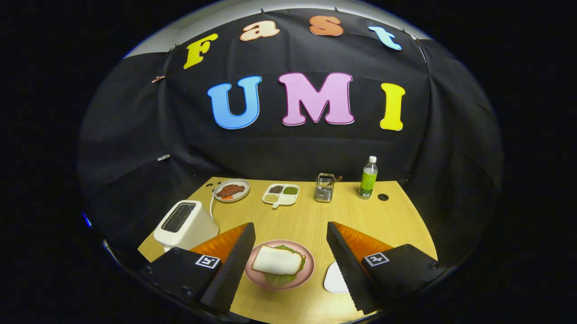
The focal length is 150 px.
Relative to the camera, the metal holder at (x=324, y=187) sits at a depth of 0.600 meters.
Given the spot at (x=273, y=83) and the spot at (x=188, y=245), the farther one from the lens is the spot at (x=273, y=83).
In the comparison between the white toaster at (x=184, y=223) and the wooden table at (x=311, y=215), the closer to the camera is the white toaster.
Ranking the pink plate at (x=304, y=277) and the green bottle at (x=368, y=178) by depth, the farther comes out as the green bottle.
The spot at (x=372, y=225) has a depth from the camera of 0.438 meters.
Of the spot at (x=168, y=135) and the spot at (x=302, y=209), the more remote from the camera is the spot at (x=168, y=135).
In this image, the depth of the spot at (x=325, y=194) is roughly 0.601 meters.
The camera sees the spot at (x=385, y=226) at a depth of 0.420 meters.
